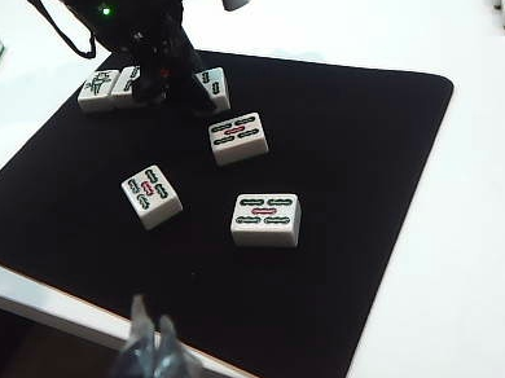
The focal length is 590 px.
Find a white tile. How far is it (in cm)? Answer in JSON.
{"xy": [154, 200], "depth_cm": 44.1}
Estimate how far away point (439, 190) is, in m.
0.407
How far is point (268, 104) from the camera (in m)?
0.522
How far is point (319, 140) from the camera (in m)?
0.471
